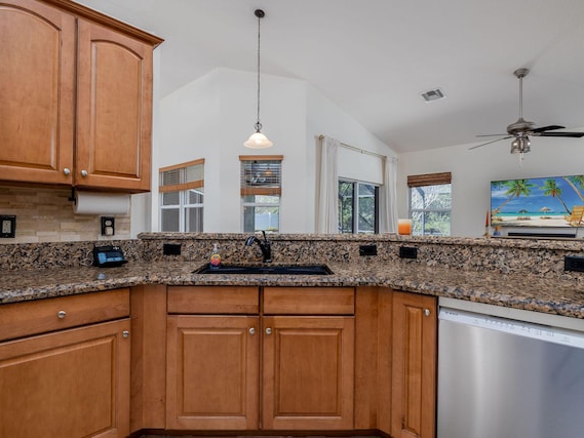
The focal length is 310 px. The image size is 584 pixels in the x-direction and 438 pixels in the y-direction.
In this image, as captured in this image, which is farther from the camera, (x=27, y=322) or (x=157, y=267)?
(x=157, y=267)

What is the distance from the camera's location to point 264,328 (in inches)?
58.0

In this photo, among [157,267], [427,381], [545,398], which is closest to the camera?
[545,398]

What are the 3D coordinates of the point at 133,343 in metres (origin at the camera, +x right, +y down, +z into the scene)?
(-0.76, 0.60, 1.46)

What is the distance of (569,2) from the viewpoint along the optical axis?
251 cm

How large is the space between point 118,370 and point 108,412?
187 mm

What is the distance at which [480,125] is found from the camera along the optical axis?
192 inches

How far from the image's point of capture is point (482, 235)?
5411 millimetres

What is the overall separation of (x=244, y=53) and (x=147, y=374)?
11.6 ft

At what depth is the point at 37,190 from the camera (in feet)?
5.43

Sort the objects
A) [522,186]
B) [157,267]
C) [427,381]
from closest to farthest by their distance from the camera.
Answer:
[427,381] → [157,267] → [522,186]

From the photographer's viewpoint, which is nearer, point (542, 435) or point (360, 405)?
point (542, 435)

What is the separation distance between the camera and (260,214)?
4.15 metres

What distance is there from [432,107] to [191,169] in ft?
12.0

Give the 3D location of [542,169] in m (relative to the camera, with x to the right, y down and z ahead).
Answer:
(3.90, -0.77, 4.88)

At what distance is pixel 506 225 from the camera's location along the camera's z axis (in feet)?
16.5

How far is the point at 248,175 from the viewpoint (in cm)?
413

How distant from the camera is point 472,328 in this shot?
1235 mm

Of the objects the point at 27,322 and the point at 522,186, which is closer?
the point at 27,322

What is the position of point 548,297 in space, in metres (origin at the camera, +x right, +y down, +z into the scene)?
(0.94, 0.29, 1.15)

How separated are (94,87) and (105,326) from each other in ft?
3.85

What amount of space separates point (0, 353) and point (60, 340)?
0.59 ft

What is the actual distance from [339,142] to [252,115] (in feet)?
4.51
